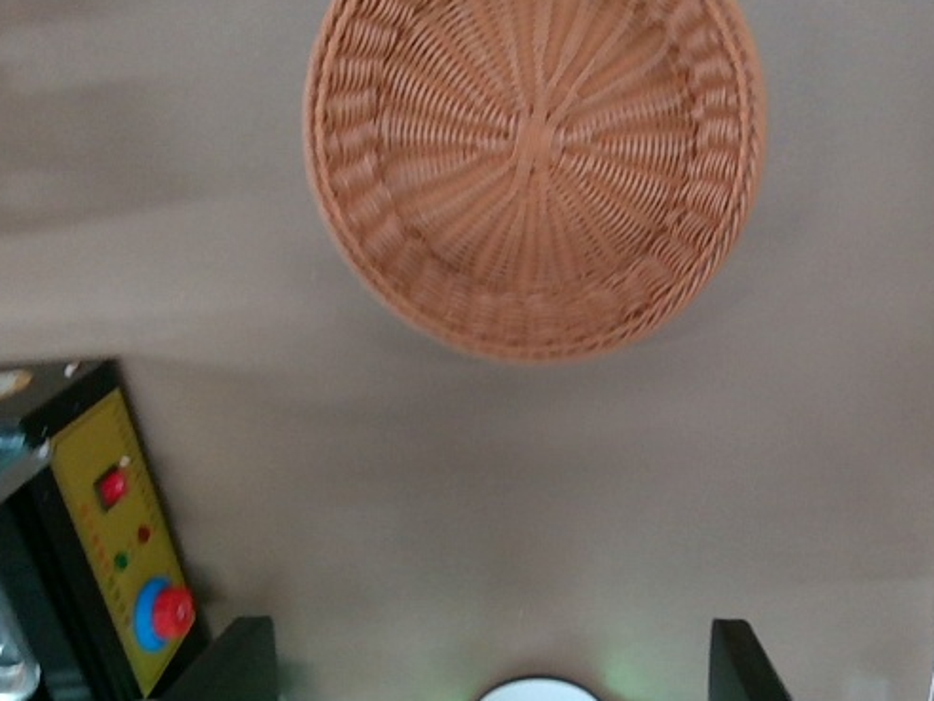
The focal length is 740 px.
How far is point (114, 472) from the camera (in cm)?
56.3
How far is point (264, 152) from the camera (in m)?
0.520
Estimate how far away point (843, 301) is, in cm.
57.0
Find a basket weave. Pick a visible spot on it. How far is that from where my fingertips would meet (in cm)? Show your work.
Where the fingertips would meet: pixel (499, 629), depth ~ 16.3 cm
Basket weave: pixel (534, 107), depth ~ 49.7 cm
Ahead = object depth - fingertip depth = 49.7 - 16.3 = 33.4 cm
Right of the fingertips ~ -0.1 cm
Down from the fingertips ~ -24.6 cm
Total distance = sqrt(ahead**2 + right**2 + down**2) = sqrt(33.4**2 + (-0.1)**2 + (-24.6)**2) = 41.5 cm
